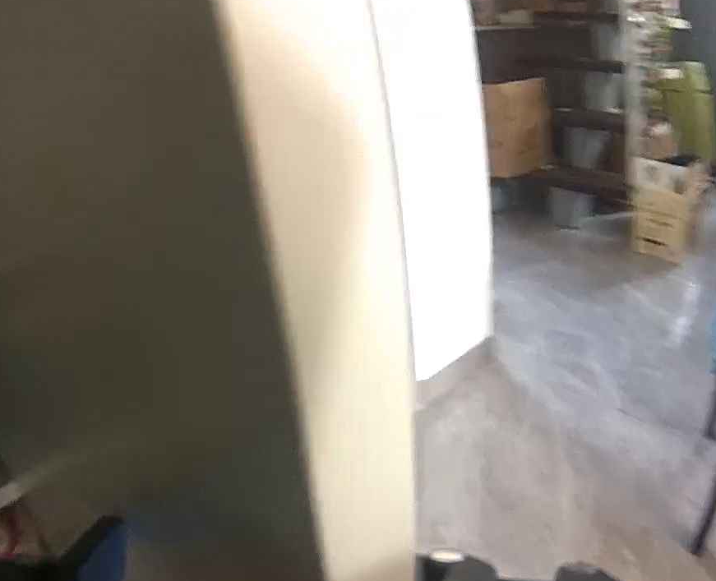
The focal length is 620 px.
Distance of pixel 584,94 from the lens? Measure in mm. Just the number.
2496
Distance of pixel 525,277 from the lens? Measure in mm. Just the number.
1959
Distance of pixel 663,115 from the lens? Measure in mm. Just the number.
2155
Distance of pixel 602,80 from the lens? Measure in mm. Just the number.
2445
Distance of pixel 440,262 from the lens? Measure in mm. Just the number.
1332
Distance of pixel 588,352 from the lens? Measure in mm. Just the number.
1498
